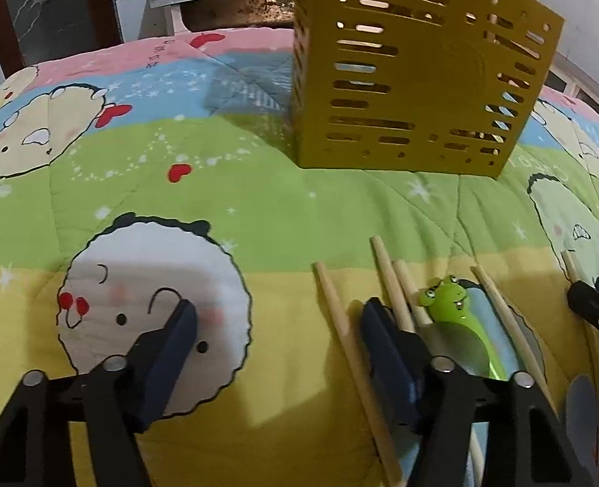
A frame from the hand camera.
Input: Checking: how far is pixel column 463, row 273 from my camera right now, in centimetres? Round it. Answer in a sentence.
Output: The distance between the lens and pixel column 463, row 273 is 13 centimetres.
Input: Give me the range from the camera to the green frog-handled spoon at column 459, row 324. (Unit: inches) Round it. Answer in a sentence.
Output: In camera coordinates, the green frog-handled spoon at column 459, row 324 has a depth of 4 inches.
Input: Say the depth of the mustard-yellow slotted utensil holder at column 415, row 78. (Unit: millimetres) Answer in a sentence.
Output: Looking through the camera, the mustard-yellow slotted utensil holder at column 415, row 78 is about 126 millimetres away.
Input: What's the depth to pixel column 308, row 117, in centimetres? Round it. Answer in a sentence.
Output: In camera coordinates, pixel column 308, row 117 has a depth of 14 centimetres.
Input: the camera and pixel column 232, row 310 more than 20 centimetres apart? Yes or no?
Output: no
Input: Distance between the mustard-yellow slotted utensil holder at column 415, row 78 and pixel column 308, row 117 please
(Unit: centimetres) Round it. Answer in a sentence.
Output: Taking depth into account, the mustard-yellow slotted utensil holder at column 415, row 78 and pixel column 308, row 117 are 6 centimetres apart.
